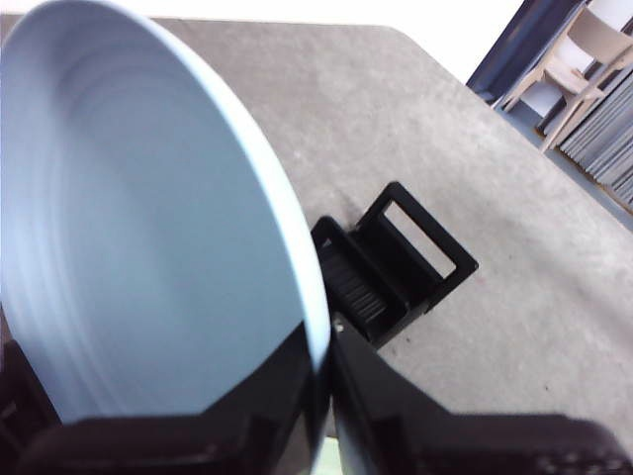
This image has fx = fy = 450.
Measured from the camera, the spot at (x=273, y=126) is 56.2 centimetres away.
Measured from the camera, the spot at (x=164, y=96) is 14.7 centimetres away.
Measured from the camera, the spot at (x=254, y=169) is 10.5 centimetres away.
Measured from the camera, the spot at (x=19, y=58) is 16.7 centimetres away.
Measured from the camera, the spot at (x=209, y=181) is 14.9 centimetres away.
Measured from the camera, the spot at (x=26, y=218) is 20.6 centimetres away.
